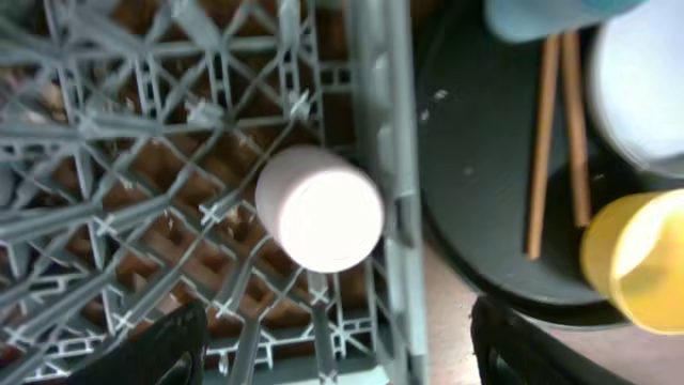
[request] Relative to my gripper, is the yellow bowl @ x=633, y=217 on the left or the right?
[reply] right
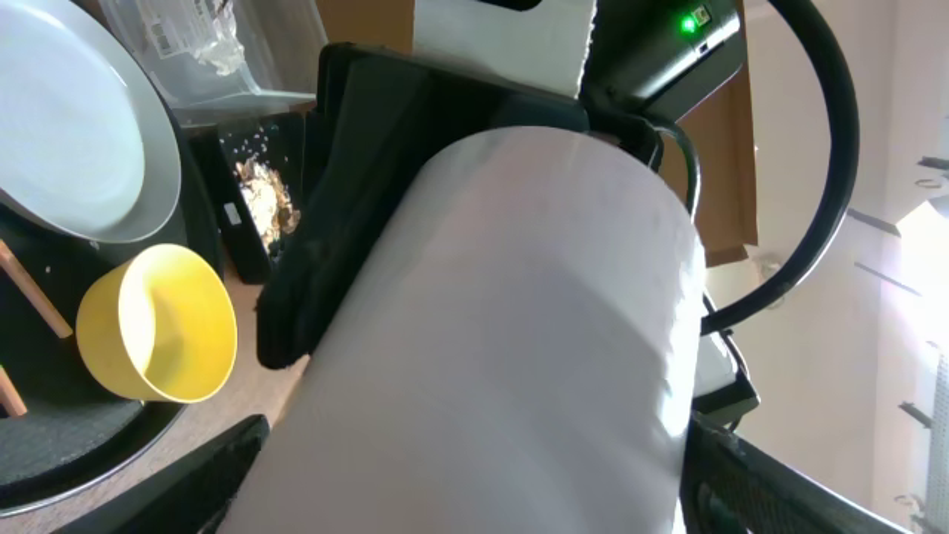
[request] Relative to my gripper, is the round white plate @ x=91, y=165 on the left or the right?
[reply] left
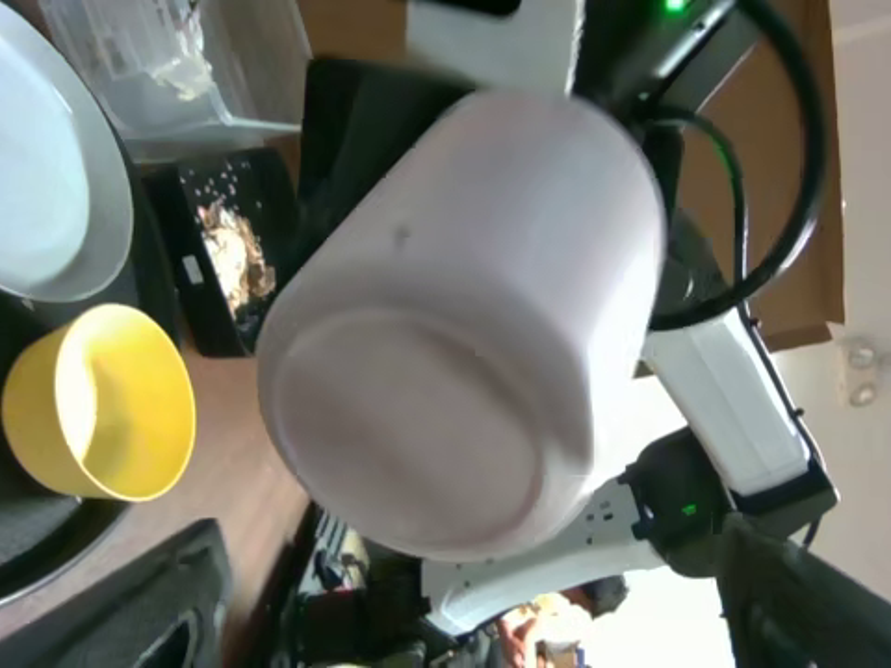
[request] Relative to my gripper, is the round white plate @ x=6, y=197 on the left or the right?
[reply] left
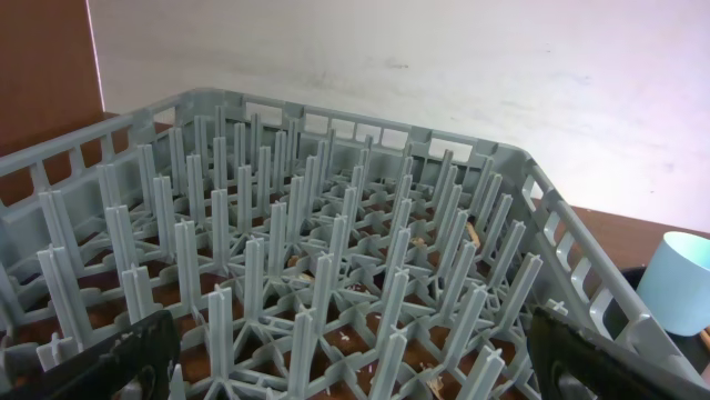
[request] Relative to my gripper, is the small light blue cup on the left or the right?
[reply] right
